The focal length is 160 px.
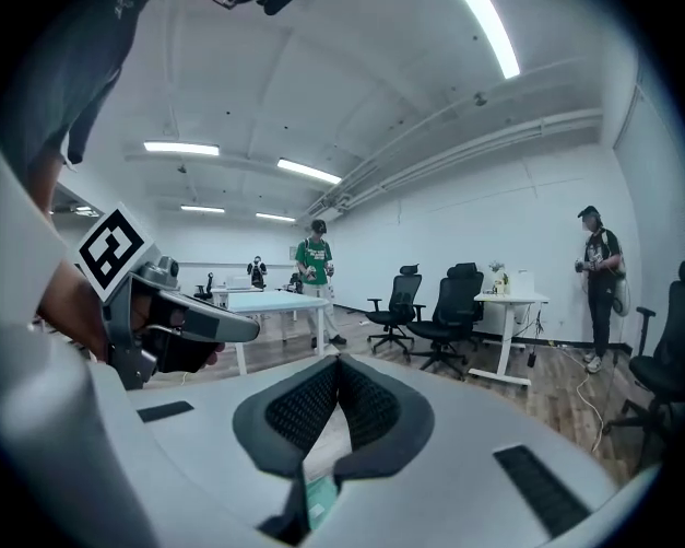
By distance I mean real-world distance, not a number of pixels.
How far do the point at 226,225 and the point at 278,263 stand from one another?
2148mm

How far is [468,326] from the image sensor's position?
1.31 m

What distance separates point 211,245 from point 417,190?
19.351ft

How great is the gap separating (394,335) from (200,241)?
587.8 cm

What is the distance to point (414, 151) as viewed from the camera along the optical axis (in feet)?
8.94

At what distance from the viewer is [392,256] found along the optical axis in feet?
11.26

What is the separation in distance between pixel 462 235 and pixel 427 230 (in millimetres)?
657

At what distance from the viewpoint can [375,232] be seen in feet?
12.65

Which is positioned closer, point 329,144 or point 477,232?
point 477,232

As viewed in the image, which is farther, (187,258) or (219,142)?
(187,258)

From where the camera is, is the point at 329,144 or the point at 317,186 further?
the point at 317,186

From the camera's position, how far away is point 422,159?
8.988ft

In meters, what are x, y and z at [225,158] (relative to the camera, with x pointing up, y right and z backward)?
(2.413, -2.429, -2.549)

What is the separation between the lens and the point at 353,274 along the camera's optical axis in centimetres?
448.5

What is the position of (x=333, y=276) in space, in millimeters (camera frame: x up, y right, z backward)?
(-71, -280, -5234)

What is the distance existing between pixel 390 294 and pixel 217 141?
189.83 inches

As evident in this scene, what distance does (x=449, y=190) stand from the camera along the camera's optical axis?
237.1 cm

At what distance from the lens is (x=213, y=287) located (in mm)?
4439

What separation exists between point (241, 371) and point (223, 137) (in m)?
3.87

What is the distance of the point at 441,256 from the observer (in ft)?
8.39

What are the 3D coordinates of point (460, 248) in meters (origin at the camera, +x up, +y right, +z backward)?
(0.397, 1.885, -2.287)

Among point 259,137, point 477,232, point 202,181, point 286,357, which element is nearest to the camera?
point 286,357

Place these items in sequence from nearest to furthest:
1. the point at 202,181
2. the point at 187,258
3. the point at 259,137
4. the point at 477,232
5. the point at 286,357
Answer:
the point at 286,357 < the point at 477,232 < the point at 259,137 < the point at 202,181 < the point at 187,258
